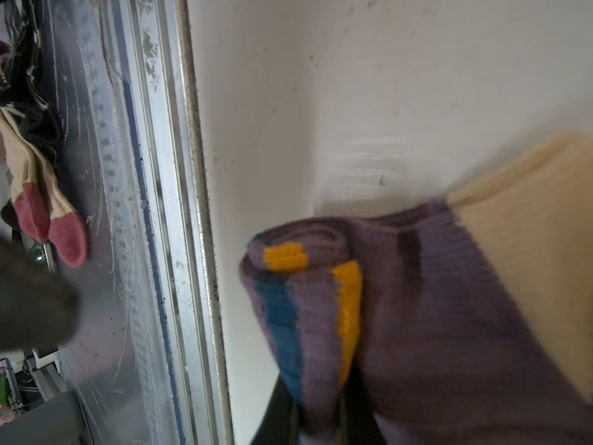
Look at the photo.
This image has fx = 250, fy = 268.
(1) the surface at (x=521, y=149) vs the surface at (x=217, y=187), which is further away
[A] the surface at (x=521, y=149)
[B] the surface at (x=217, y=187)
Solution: B
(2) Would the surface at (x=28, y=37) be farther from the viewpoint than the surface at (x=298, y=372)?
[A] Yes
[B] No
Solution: A
